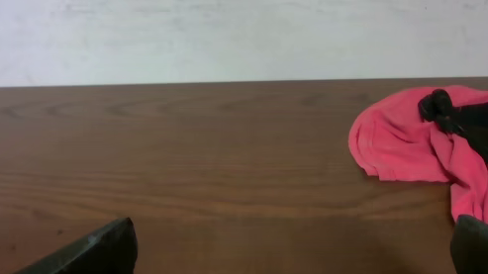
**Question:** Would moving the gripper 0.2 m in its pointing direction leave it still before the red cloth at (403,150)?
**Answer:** Yes.

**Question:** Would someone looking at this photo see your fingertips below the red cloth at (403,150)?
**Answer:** Yes.

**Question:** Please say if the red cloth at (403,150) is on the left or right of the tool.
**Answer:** Right.

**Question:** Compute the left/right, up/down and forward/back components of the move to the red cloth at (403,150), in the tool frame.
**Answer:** 0.137 m to the right, 0.122 m down and 0.277 m forward.

